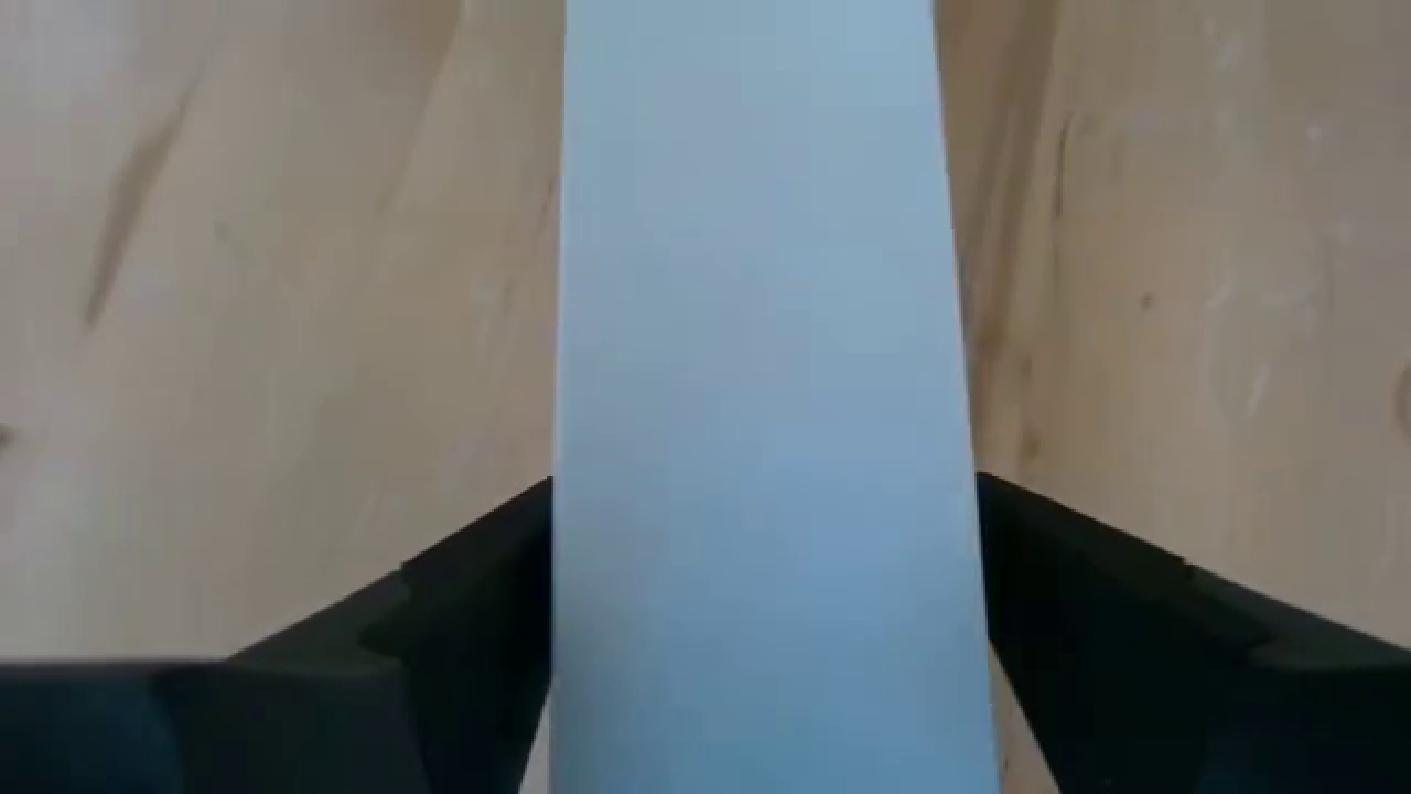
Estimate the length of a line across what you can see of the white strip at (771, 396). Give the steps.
Physical size ≈ 4.9 cm
Edges: (561, 396), (964, 396)
Size in the image = 964 − 561 = 403 px
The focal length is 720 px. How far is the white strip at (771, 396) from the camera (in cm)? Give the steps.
Distance from the camera = focal length × physical size / size in the image = 720 × 4.9 / 403 = 8.8 cm
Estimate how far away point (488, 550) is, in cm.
7.8
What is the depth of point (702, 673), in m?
0.079
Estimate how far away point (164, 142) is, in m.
0.140
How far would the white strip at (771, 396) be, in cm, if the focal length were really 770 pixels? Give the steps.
Distance from the camera = focal length × physical size / size in the image = 770 × 4.9 / 403 = 9.4 cm
